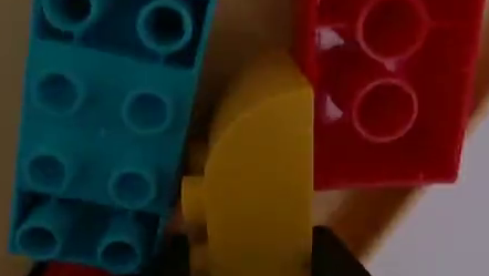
> Suppose something hits the studded teal block at pixel 108,103 on the side next to the red block at pixel 396,14. Does the studded teal block at pixel 108,103 move left or right in the image?
Left
> If a banner gradually covered the image from the top down, which of the red block at pixel 396,14 or the studded teal block at pixel 108,103 would be hidden first?
The red block
> If an outpainting tool extended the scene outward past the red block at pixel 396,14, away from the studded teal block at pixel 108,103, which border would grow, left or right?
Right
> If y counts upward from the bottom of the image, does max(y of the red block at pixel 396,14, y of the studded teal block at pixel 108,103) equal the y of the red block at pixel 396,14?
Yes
